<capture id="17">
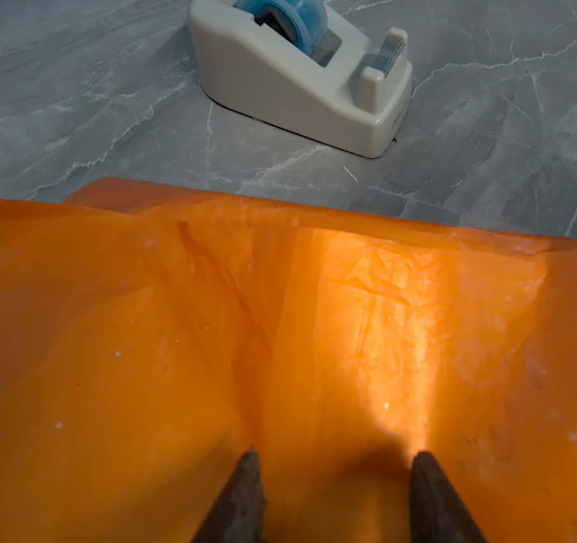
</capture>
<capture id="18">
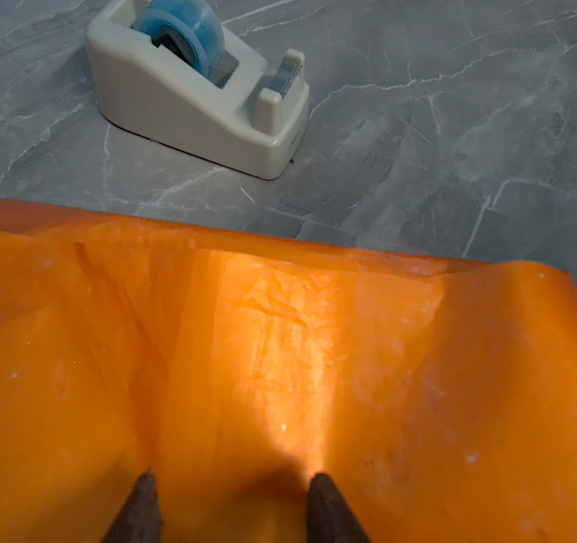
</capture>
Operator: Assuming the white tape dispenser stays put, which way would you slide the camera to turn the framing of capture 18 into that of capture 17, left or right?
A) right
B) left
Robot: B
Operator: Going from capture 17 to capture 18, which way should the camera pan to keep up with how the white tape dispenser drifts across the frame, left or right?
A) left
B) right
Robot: A
